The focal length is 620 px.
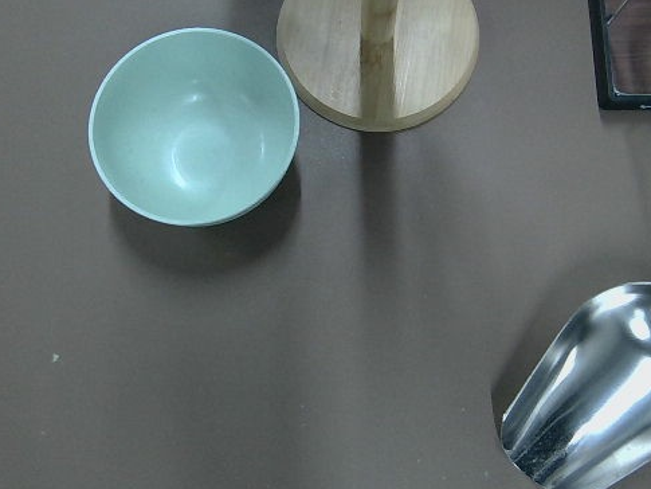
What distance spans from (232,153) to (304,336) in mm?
137

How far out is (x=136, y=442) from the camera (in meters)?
0.411

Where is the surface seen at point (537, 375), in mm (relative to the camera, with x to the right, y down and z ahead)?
(133, 82, 389)

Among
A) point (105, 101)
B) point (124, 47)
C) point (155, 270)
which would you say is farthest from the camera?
point (124, 47)

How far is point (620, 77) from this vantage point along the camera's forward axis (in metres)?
0.449

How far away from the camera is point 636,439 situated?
1.252ft

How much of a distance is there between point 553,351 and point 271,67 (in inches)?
10.05

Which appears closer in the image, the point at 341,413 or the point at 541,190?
the point at 341,413

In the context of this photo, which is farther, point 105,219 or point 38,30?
point 38,30

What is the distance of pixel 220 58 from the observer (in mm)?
421

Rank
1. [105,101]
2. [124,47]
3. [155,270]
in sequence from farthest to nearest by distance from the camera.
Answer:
[124,47], [155,270], [105,101]

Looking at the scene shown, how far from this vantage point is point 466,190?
1.445 feet

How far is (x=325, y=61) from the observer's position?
0.451m

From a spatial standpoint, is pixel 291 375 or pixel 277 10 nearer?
pixel 291 375

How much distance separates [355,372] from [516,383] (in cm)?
10.7

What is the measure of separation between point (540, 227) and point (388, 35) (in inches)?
6.83

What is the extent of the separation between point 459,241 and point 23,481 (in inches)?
12.99

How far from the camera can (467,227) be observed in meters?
0.435

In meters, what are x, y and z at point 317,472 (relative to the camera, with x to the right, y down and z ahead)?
(-0.005, 0.147, 0.405)

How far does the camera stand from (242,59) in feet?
1.364

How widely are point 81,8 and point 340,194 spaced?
0.248 meters

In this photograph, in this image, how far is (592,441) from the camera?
1.266ft

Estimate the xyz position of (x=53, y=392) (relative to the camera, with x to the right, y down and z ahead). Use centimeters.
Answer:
(-18.2, 9.9, 41.8)
